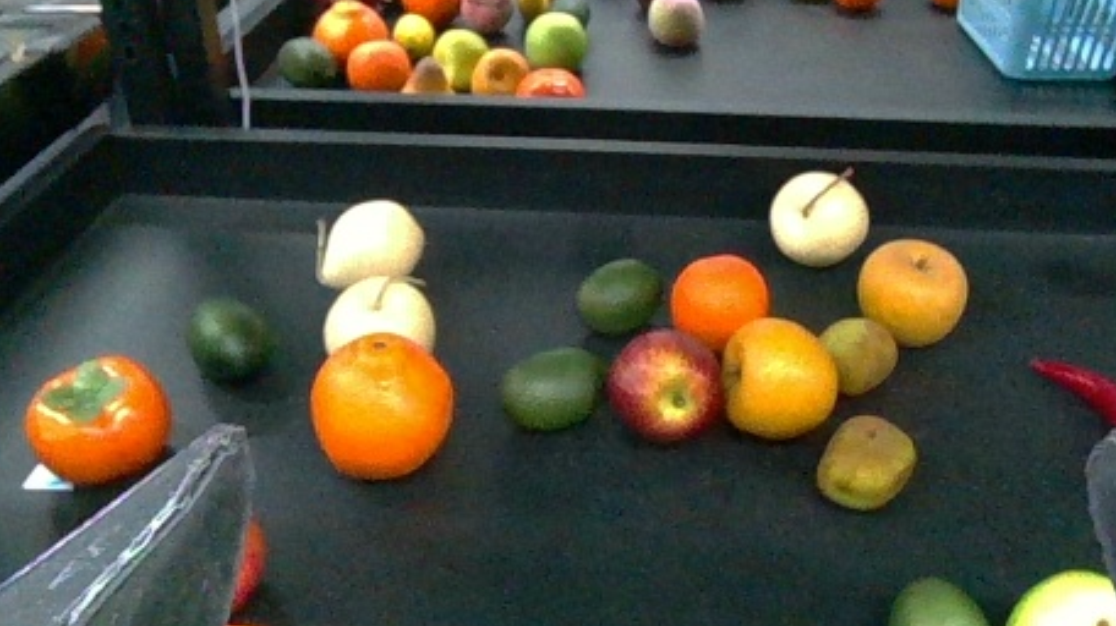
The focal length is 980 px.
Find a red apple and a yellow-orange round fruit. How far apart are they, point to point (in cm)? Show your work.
Red apple: pixel (669, 385), depth: about 68.9 cm
Yellow-orange round fruit: pixel (781, 380), depth: about 69.2 cm
Difference in the image plane: about 8.0 cm
Depth difference = 69.2 - 68.9 = 0.3 cm
Distance = sqrt(difference in the image plane^2 + depth difference^2) = sqrt(8.0^2 + 0.3^2) = 8.0 cm
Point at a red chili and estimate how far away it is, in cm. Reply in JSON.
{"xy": [1109, 399], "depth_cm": 73.6}
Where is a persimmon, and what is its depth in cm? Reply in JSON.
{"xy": [96, 416], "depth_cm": 64.5}
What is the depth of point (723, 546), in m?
0.632
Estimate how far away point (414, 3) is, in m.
1.615
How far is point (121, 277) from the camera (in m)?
0.909
